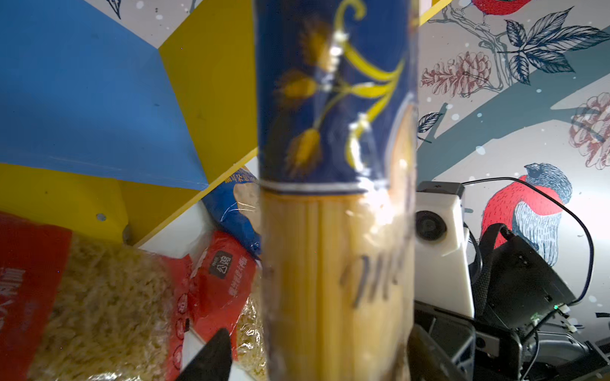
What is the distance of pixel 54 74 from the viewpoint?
0.663ft

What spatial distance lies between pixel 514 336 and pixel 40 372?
32.0 centimetres

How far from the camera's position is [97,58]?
0.810 ft

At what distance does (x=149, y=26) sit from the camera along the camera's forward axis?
1.752 feet

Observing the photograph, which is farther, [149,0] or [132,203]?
[149,0]

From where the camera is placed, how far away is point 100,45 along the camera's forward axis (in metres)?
0.26

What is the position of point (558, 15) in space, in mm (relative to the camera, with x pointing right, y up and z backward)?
(606, 390, -574)

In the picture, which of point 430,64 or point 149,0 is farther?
point 430,64

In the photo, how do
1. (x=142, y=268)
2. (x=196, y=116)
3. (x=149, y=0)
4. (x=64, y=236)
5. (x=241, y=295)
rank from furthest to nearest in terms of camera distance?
(x=149, y=0), (x=241, y=295), (x=196, y=116), (x=142, y=268), (x=64, y=236)

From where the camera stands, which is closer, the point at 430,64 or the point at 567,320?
the point at 567,320

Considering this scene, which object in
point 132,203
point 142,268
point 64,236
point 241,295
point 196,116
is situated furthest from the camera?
point 241,295

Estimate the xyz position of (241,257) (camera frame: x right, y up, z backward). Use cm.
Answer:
(-10.2, -10.3, -42.2)

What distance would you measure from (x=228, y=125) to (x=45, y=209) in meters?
0.20

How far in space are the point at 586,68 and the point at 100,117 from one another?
90.9 cm

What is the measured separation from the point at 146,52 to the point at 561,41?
85.8cm

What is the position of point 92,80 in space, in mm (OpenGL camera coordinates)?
(-183, 89, -229)

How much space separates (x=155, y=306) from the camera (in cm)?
27.6

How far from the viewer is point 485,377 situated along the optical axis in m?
0.15

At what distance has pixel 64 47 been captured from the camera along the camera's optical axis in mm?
223

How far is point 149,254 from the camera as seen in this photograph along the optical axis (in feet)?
0.97

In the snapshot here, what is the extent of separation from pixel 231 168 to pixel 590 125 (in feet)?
2.61

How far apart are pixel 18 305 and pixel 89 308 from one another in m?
0.04

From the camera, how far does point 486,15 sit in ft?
2.08
